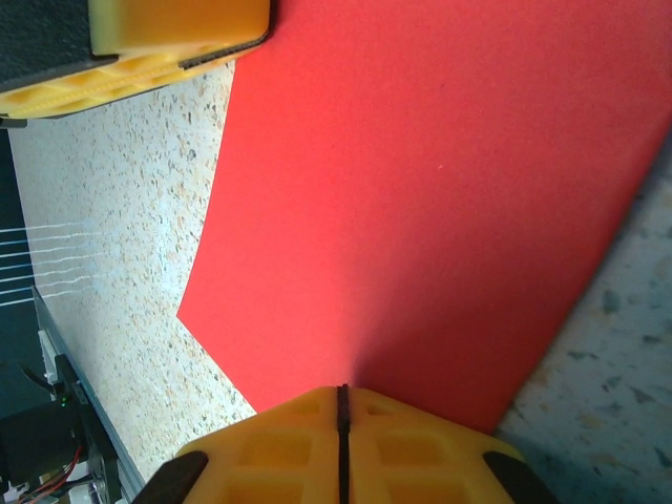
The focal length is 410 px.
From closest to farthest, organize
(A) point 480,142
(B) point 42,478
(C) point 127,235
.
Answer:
(A) point 480,142
(C) point 127,235
(B) point 42,478

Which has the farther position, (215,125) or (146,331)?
(146,331)

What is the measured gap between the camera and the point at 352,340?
94mm

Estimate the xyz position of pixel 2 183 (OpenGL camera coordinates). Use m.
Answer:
(-0.454, 0.099, -0.551)

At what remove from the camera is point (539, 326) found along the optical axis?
6.2 centimetres

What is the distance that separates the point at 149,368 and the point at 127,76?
176mm

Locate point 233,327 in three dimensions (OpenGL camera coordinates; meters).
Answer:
(-0.034, -0.023, -0.136)

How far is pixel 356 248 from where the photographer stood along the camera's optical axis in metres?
0.088

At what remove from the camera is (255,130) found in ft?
0.354

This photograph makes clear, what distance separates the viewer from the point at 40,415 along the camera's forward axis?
1.244 ft

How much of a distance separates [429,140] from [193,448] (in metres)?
0.063

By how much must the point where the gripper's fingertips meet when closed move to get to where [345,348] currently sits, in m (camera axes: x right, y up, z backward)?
(0.001, 0.013, -0.003)

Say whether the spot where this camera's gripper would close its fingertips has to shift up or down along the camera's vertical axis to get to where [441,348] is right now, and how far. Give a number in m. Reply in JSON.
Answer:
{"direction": "up", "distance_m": 0.018}

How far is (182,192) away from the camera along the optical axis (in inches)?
5.90

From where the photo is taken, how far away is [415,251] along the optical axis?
7.7cm

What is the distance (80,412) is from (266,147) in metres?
0.404

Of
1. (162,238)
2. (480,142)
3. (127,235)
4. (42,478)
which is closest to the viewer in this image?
(480,142)

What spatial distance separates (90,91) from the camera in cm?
9.0

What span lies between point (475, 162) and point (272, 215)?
58 millimetres

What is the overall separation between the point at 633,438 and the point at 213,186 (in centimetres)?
11.9

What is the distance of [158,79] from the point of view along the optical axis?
0.347 ft

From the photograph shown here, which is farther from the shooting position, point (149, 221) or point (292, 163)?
point (149, 221)

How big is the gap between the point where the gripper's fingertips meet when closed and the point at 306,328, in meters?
0.023

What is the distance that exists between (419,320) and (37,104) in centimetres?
9.1

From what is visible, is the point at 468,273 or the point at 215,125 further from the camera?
the point at 215,125

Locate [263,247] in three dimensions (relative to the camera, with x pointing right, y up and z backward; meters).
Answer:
(-0.021, 0.002, -0.115)

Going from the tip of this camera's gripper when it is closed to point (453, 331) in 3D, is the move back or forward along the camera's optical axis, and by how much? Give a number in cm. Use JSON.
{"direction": "back", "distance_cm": 2.0}
